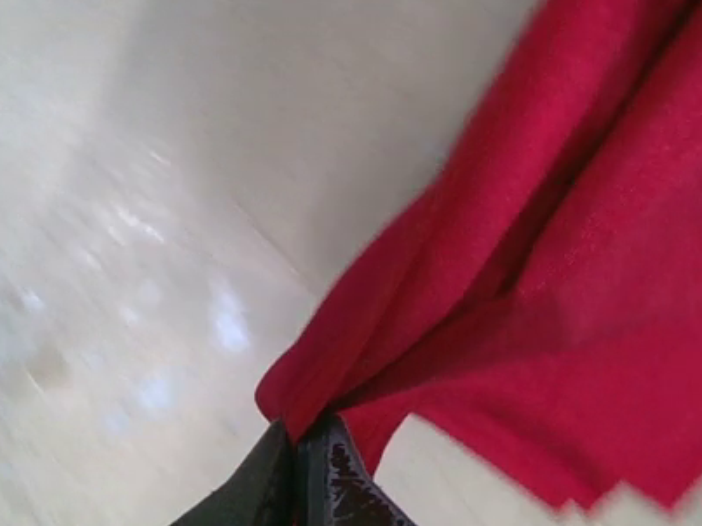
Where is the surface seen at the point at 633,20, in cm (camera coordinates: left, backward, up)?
(-8.5, -23.0, 7.3)

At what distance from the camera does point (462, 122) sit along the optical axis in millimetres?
238

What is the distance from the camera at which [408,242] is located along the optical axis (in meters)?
0.241

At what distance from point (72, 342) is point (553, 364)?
6.57 inches

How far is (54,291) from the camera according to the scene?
0.778ft

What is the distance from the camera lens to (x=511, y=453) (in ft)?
0.935

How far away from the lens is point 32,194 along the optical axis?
8.87 inches

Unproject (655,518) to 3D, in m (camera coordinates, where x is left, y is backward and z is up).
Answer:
(-0.130, -0.314, -0.109)

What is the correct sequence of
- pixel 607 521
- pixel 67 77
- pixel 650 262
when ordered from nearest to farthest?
1. pixel 67 77
2. pixel 650 262
3. pixel 607 521

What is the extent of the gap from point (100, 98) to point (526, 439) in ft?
0.631

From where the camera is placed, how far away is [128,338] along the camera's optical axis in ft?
0.811

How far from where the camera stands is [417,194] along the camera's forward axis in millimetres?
244

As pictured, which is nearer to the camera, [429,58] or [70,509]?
[429,58]

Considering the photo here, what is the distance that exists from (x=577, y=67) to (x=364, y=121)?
0.216 ft

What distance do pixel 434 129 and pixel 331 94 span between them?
1.35 inches

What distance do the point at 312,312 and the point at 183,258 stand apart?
4.7cm

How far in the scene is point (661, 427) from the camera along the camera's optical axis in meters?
0.289

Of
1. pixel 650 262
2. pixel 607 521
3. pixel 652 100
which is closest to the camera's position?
pixel 652 100

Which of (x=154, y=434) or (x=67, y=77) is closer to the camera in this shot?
(x=67, y=77)

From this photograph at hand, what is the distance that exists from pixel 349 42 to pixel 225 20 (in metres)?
0.036

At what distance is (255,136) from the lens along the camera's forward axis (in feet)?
0.753

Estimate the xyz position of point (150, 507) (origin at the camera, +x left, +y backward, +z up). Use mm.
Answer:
(74, -272, -91)
